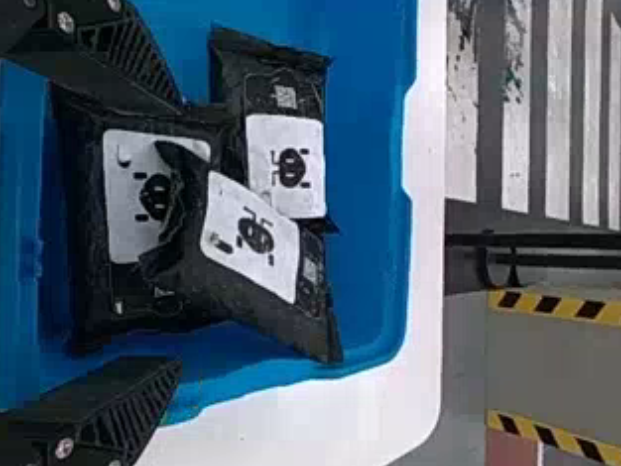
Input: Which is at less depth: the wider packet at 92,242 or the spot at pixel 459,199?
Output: The wider packet at 92,242.
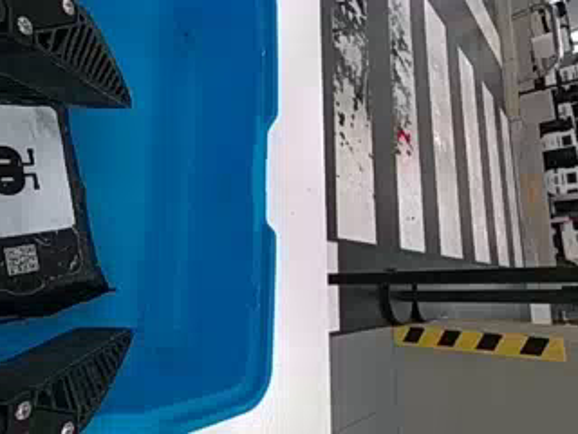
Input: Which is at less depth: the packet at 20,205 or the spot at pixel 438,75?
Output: The packet at 20,205.
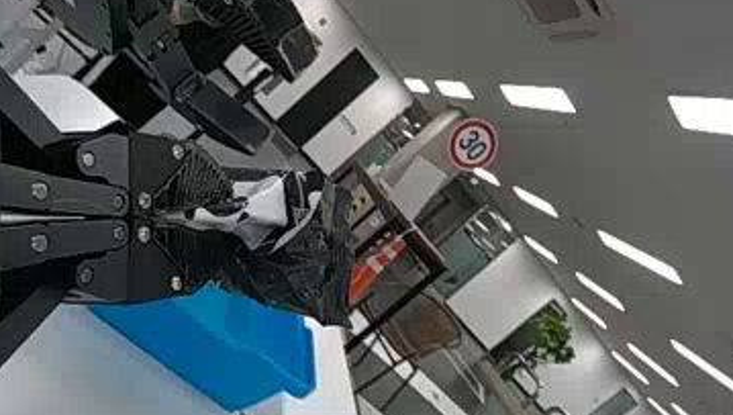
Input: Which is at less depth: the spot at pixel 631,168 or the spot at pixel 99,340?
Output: The spot at pixel 99,340.
